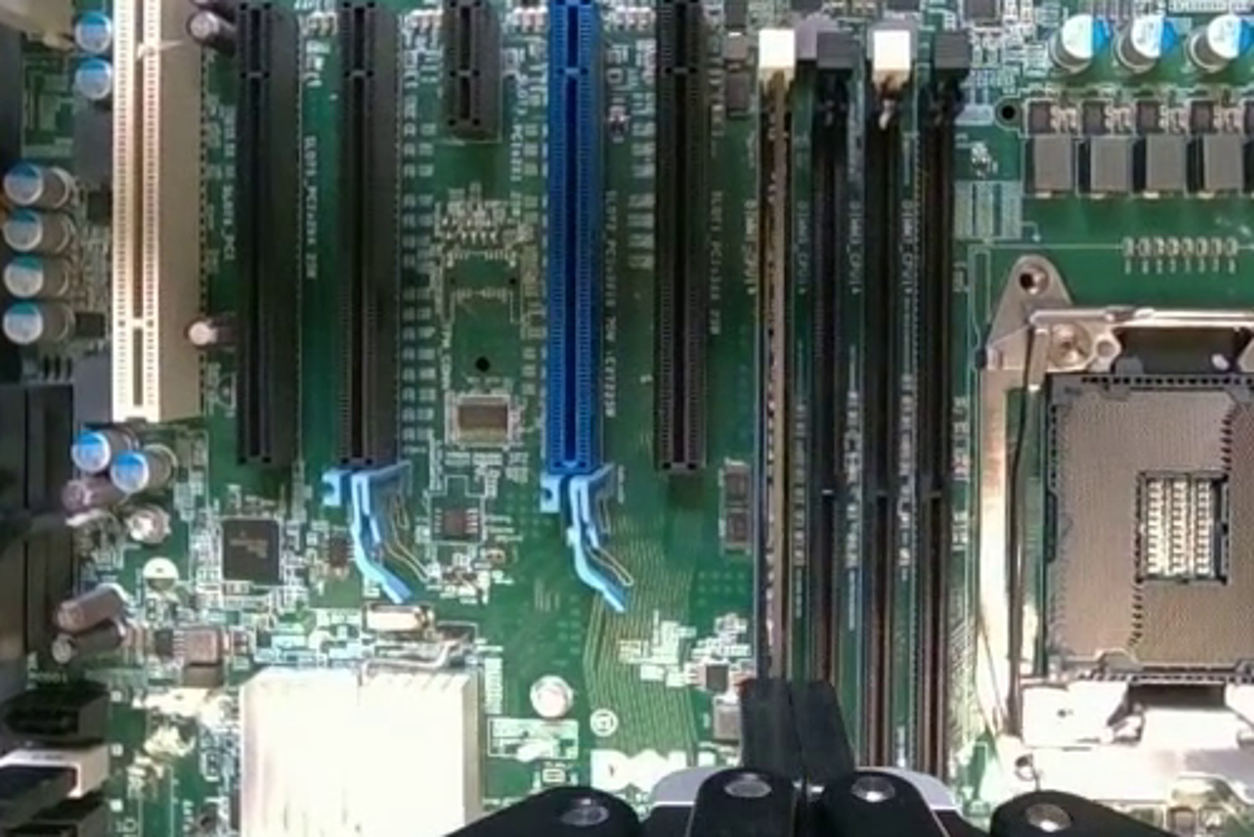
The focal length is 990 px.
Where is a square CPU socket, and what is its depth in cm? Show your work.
Location: (1182, 529)
Edge pixels: (1182, 378), (1182, 679)
Apparent span = 679 - 378 = 301 px
Physical span ≈ 5.8 cm
Distance = focal length · physical span / apparent span = 990 · 5.8 / 301 = 19.1 cm
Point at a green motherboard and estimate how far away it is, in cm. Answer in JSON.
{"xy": [486, 353], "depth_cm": 19.7}
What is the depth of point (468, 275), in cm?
19.7
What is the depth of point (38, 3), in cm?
19.0
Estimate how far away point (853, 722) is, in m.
0.192
